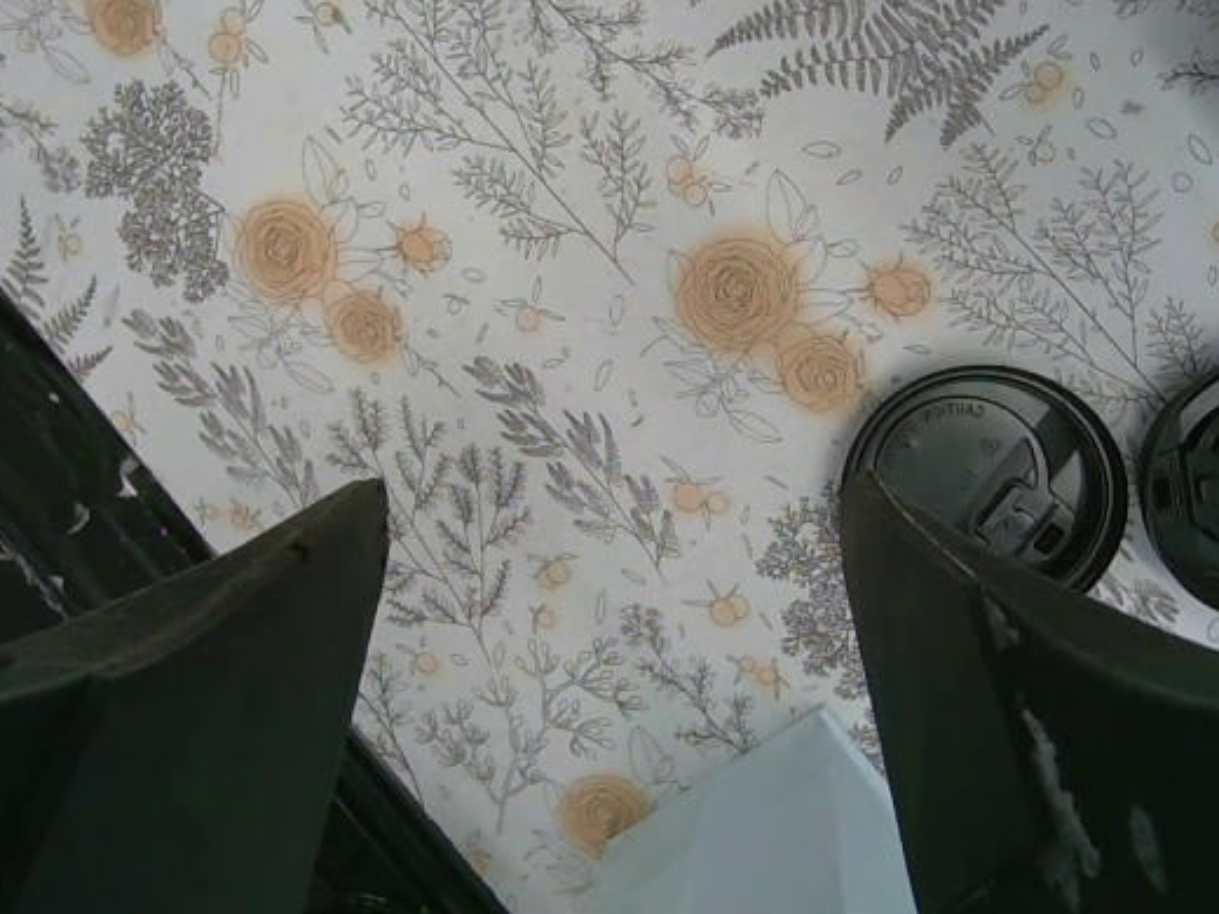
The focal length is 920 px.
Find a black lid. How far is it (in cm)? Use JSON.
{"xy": [999, 453], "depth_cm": 32.0}
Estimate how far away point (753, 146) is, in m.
0.319
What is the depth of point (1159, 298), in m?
0.308
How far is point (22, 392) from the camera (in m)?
0.383
